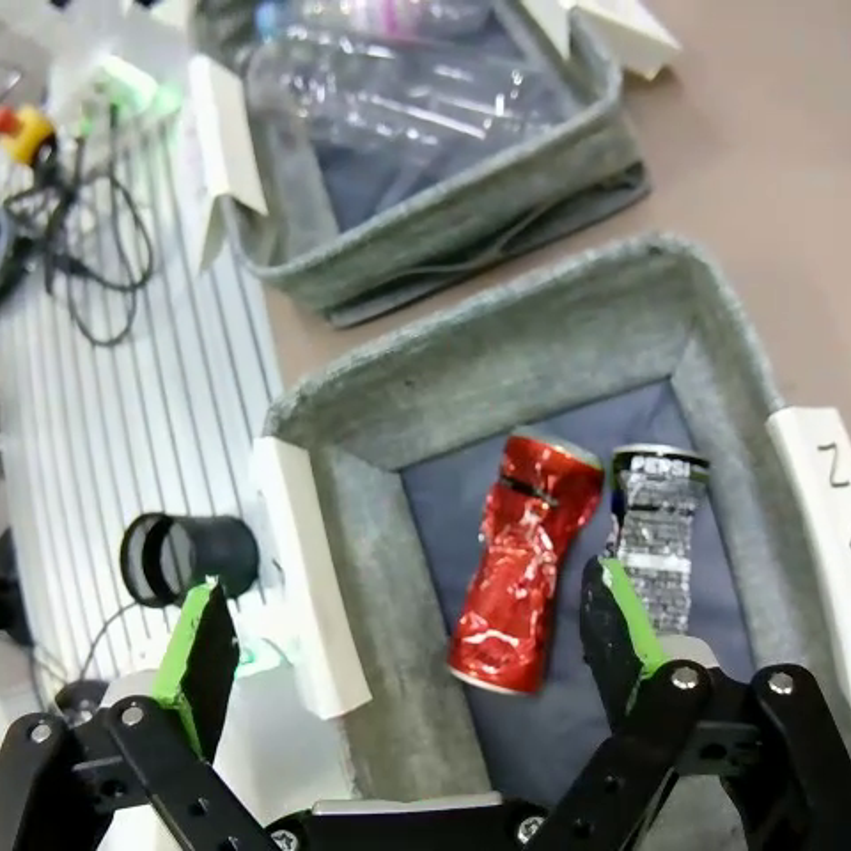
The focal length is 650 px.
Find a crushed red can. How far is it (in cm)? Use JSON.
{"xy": [546, 491], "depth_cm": 30.0}
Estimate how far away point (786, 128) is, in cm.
31.1
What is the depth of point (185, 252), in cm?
64.9
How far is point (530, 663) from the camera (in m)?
0.293
